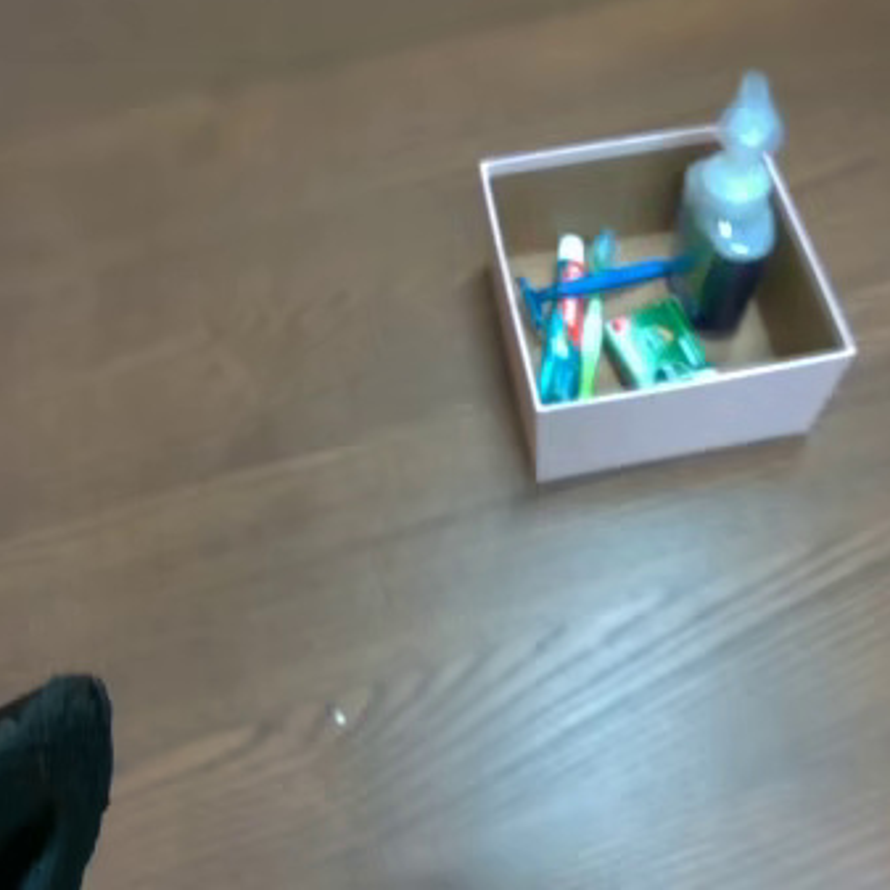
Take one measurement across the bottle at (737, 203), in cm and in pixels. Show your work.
Actual span: about 5.5 cm
Opposite edges: (683, 198), (772, 207)
Apparent span = sqrt((772 - 683)^2 + (207 - 198)^2) = 89 px
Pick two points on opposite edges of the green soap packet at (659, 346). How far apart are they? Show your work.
Actual span: about 5.5 cm
Opposite edges: (617, 363), (693, 333)
Apparent span = sqrt((693 - 617)^2 + (363 - 333)^2) = 82 px
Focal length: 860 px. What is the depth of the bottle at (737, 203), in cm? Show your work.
Depth = focal length * actual span / apparent span = 860 * 5.5 / 89 = 53.1 cm
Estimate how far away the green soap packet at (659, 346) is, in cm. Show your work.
Depth = focal length * actual span / apparent span = 860 * 5.5 / 82 = 57.7 cm
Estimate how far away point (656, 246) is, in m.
0.639
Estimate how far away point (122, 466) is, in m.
0.558
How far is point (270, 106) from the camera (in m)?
0.706
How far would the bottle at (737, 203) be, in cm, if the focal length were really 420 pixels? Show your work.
Depth = focal length * actual span / apparent span = 420 * 5.5 / 89 = 26.0 cm
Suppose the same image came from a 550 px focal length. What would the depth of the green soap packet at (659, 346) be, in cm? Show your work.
Depth = focal length * actual span / apparent span = 550 * 5.5 / 82 = 36.9 cm
